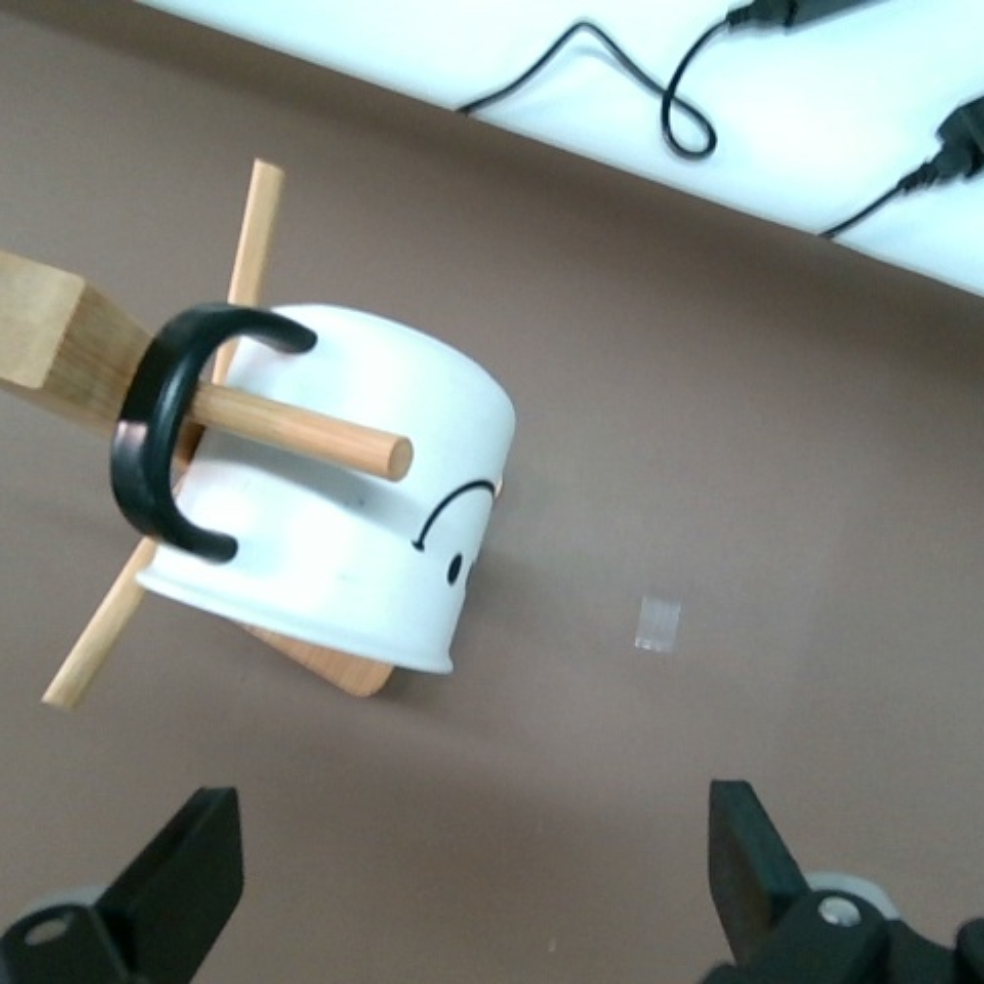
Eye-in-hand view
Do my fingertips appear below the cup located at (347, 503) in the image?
Yes.
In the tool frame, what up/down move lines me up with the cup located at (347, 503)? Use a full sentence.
The up/down offset of the cup located at (347, 503) from the tool axis, in gripper coordinates, is 6 centimetres up.
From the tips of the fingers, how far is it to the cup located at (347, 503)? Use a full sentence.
The cup located at (347, 503) lies roughly 8 centimetres from the fingertips.
